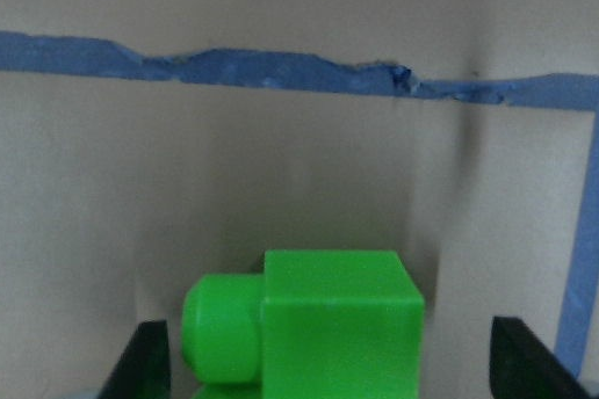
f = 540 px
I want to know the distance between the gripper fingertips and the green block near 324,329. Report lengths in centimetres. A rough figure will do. approx. 4 cm
